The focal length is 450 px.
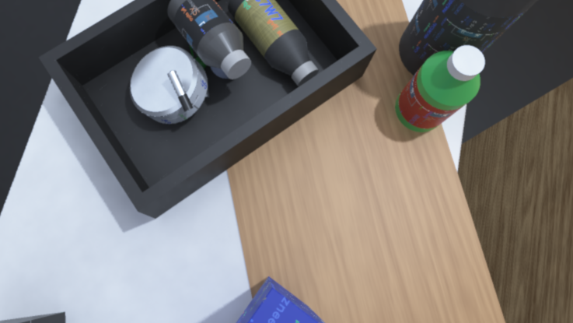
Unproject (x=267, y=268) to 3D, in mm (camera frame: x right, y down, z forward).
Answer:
(-21, 118, 506)

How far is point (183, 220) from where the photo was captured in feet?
1.690

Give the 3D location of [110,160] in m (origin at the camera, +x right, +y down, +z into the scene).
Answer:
(-0.176, -0.001, 0.448)

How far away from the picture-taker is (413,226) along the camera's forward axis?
1.719 ft

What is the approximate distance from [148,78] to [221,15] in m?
0.109

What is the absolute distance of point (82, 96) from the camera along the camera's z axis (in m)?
0.480

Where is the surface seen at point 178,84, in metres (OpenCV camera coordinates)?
(-0.114, -0.081, 0.473)

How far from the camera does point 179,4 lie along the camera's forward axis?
478 mm

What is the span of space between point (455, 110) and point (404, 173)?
100 millimetres

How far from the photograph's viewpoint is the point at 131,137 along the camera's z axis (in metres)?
0.527

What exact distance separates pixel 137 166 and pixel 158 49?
137 millimetres

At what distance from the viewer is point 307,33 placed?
56.7 centimetres

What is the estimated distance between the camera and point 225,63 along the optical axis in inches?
18.39

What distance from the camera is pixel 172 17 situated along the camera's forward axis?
491 mm

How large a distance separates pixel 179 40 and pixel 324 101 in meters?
0.197

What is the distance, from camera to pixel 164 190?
1.457 ft
